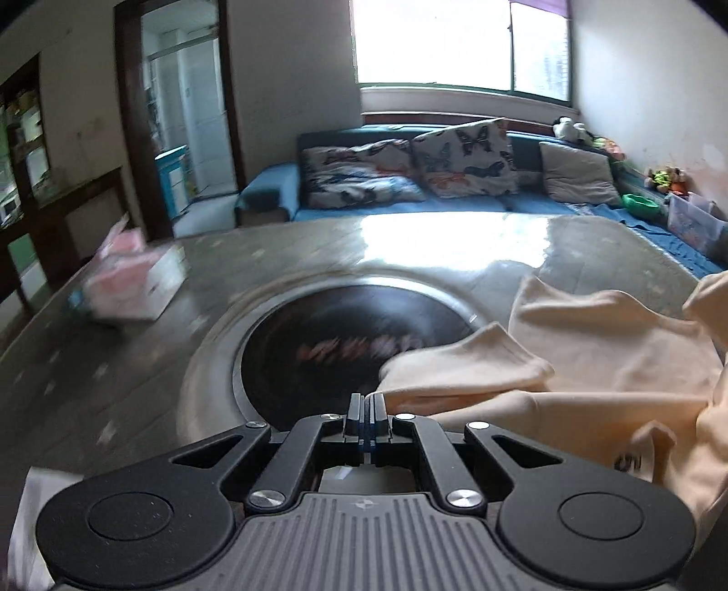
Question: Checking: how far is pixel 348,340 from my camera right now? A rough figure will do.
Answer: 31 cm

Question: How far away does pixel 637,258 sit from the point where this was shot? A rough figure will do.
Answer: 44 cm

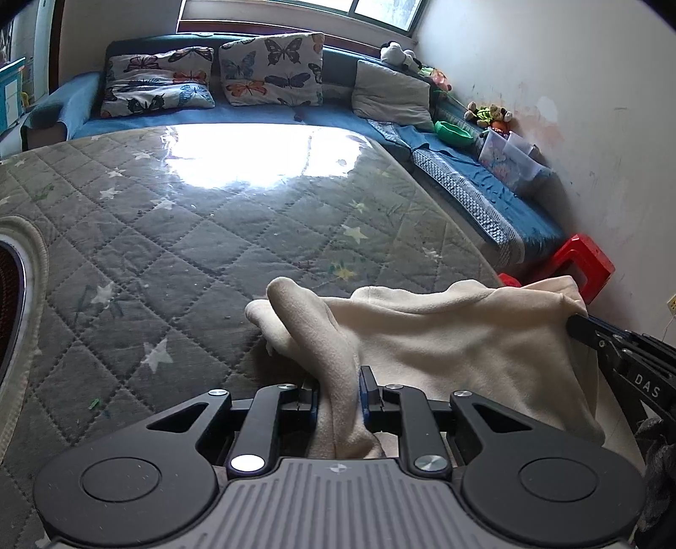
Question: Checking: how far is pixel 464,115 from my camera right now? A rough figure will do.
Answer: 177 cm

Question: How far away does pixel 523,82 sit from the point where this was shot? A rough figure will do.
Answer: 144 cm

